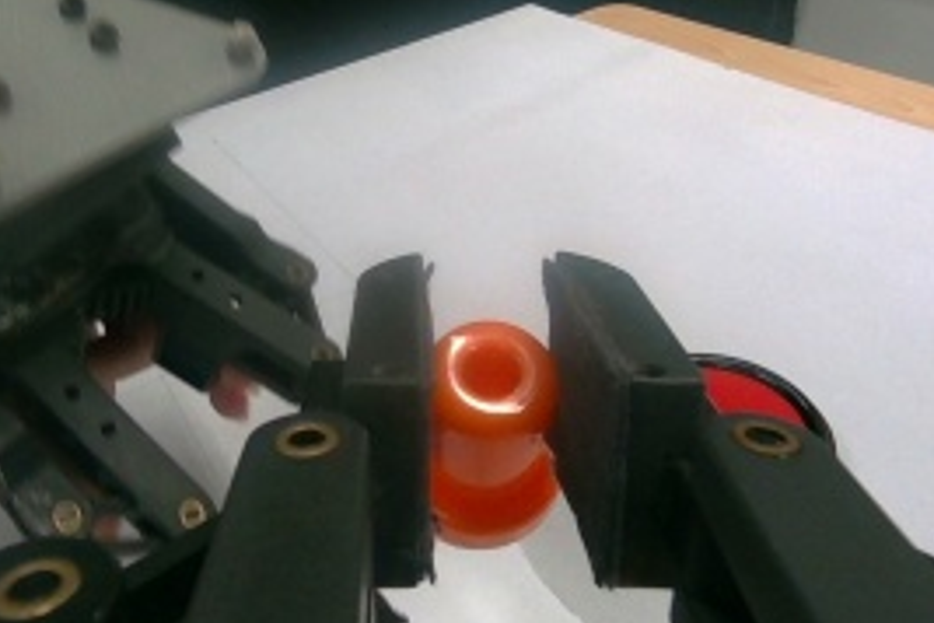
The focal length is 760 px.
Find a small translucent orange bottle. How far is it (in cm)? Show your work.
Pixel: (491, 362)
Opposite edges: (494, 323), (494, 544)
Size in the image = 544 - 323 = 221 px
True size ≈ 3.0 cm
Depth = focal length · true size / size in the image = 760 · 3.0 / 221 = 10.3 cm
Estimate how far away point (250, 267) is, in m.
0.181
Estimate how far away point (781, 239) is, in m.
0.333
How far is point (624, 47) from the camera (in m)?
0.526
